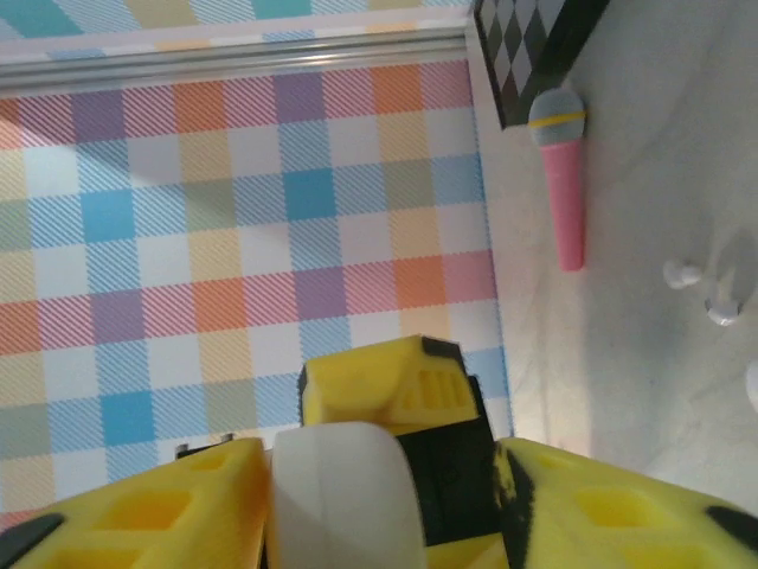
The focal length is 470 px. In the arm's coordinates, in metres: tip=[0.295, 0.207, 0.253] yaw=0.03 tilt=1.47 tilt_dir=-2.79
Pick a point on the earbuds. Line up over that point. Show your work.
Earbuds: at (683, 275)
Spot straight below the gripper: right of the image
Gap right in the image: about -0.172 m
Gap up in the image: about -0.137 m
Image right, in the arm's axes = (cos(yaw), sin(yaw)) = (cos(0.03), sin(0.03)) = (1.000, 0.030)
Image up, in the arm's axes = (-sin(yaw), cos(yaw)) = (-0.030, 1.000)
Move = gap right * image right + gap up * image up = -0.172 * (1.000, 0.030) + (-0.137) * (-0.030, 1.000) = (-0.168, -0.142) m
Target = tip + move = (0.295, 0.207) + (-0.168, -0.142) = (0.127, 0.065) m
Distance to move = sqrt((-0.168)^2 + (-0.142)^2) = 0.220 m
Lined up before moving (within 0.02 m)? 0.220 >= 0.02, so no
